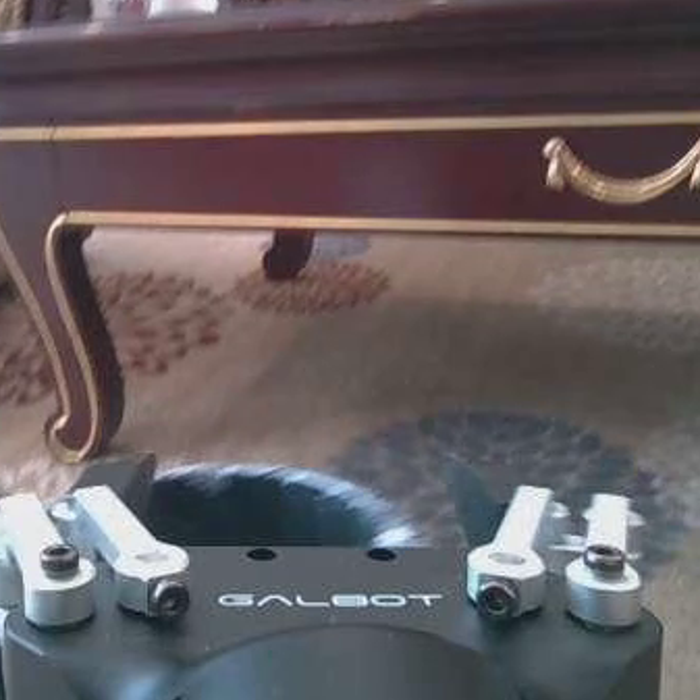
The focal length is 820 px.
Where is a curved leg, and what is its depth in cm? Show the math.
Pixel: (38, 244)
Edge pixels: (12, 139), (99, 449)
Apparent size = √((99 - 12)² + (449 - 139)²) = 322 px
Actual size ≈ 38.3 cm
Distance from the camera = focal length × actual size / apparent size = 820 × 38.3 / 322 = 97.5 cm
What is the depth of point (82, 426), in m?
0.988
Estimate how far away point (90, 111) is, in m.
0.821
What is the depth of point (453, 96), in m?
0.685
